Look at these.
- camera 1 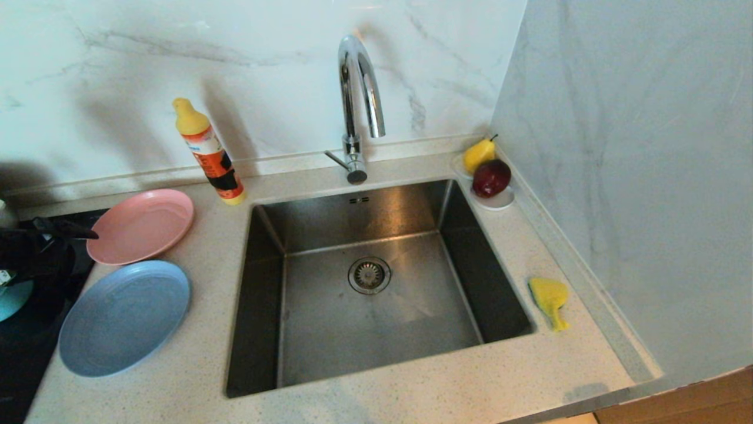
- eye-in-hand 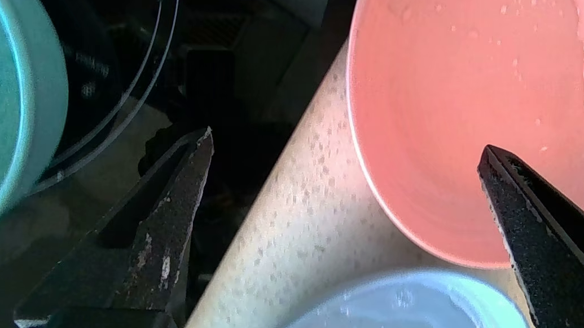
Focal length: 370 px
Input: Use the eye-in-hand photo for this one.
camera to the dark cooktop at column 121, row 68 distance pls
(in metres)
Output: 0.140 meters
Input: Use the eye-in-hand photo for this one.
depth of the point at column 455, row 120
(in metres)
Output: 0.179 meters
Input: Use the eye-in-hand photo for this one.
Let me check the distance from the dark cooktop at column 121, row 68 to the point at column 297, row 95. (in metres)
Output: 0.070 meters
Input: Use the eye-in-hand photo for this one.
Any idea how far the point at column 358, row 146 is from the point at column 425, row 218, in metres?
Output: 0.051 meters
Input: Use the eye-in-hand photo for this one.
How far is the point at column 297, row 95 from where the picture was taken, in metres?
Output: 0.160 meters
